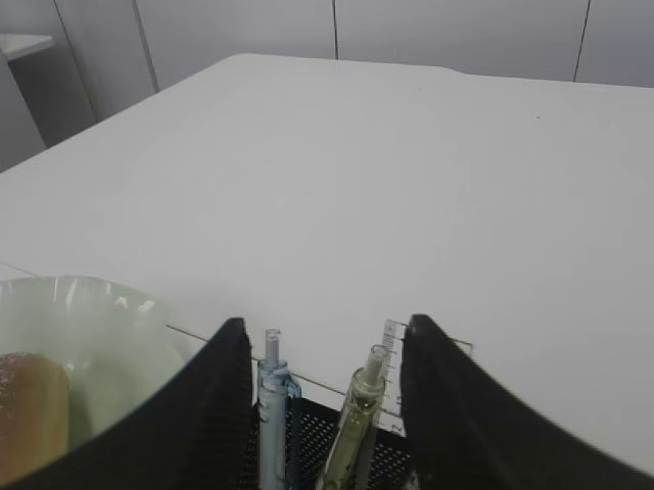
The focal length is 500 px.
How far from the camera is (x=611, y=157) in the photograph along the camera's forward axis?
0.520 metres

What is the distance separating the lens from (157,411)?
0.260 feet

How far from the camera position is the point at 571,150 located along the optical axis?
1.777 feet

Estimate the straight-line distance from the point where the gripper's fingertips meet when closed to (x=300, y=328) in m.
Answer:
0.242

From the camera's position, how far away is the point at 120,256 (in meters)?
0.450

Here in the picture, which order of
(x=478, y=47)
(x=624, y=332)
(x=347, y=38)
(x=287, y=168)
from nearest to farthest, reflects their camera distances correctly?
(x=624, y=332), (x=287, y=168), (x=478, y=47), (x=347, y=38)

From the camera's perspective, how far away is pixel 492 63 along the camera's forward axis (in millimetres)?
840

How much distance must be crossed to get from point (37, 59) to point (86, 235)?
1.257 meters

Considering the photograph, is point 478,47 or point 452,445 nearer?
point 452,445

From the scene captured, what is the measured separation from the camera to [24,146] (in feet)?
4.077

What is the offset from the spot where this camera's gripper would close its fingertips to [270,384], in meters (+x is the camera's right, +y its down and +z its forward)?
(-0.020, 0.031, 0.058)

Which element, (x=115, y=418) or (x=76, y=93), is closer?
(x=115, y=418)

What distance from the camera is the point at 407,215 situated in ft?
1.526

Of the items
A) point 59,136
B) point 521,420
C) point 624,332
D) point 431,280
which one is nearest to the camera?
point 521,420

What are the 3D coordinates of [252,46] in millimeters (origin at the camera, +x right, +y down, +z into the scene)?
(-153, -362, 1017)

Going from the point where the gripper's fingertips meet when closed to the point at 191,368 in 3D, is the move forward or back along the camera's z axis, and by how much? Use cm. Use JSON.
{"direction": "back", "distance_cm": 2.8}

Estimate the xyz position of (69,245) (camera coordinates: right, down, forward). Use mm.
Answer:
(-242, 19, 473)

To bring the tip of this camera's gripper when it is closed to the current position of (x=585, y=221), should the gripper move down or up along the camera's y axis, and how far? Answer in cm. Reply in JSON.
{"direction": "up", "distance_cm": 2.9}

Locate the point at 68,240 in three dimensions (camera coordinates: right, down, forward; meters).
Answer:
(-0.247, 0.014, 0.480)

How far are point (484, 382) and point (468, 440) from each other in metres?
0.017

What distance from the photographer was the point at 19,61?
1.505 m

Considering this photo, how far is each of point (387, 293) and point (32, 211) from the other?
393mm

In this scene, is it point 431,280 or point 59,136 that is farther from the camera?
point 59,136

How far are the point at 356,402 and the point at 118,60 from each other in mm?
1324

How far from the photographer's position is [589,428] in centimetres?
27.8

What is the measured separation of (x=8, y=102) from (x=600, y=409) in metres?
1.335

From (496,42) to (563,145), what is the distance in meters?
0.341
